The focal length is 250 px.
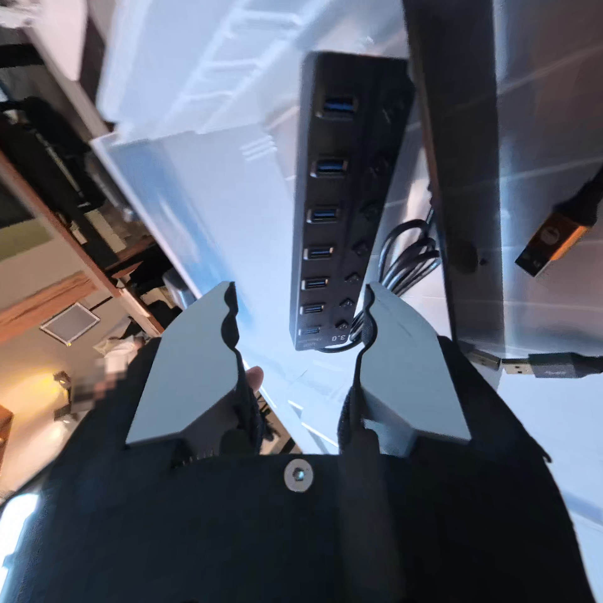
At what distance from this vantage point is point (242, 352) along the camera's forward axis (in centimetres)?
54.9

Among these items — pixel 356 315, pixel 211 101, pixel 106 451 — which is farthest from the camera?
pixel 356 315

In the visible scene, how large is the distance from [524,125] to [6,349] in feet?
23.143

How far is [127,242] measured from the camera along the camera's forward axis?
3716 mm

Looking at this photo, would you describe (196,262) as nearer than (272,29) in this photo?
No

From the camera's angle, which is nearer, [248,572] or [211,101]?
[248,572]

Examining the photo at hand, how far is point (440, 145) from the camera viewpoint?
0.079 meters

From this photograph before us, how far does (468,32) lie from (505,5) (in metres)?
0.028

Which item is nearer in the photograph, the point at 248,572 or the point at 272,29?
the point at 248,572

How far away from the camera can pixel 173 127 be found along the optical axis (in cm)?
14.5

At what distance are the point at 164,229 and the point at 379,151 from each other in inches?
4.76

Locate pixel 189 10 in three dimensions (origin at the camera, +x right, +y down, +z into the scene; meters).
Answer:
(-0.033, -0.086, 0.075)

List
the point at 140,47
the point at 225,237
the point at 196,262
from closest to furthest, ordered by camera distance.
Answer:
1. the point at 140,47
2. the point at 196,262
3. the point at 225,237

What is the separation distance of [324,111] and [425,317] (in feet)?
0.486

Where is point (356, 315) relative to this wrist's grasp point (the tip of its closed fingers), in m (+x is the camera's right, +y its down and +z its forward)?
(0.044, 0.021, 0.055)

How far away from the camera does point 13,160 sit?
108.9cm

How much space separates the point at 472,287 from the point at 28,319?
8.840 ft

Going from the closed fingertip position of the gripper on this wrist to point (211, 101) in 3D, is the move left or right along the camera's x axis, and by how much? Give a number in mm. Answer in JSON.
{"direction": "left", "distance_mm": 46}

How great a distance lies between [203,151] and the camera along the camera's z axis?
23.7 cm

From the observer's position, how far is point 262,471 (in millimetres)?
50

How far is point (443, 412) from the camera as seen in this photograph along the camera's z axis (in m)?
0.064

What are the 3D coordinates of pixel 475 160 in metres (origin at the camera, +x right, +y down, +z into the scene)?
(0.064, -0.052, 0.093)

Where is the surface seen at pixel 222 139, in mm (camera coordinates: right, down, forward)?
(-66, -135, 211)

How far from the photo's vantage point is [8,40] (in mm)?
2096

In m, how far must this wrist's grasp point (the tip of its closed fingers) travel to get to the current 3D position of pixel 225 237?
0.200

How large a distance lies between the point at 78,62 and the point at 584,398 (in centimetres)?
54.6

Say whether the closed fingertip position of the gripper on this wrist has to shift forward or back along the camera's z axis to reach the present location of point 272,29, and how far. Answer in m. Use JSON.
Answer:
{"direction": "back", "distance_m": 0.046}
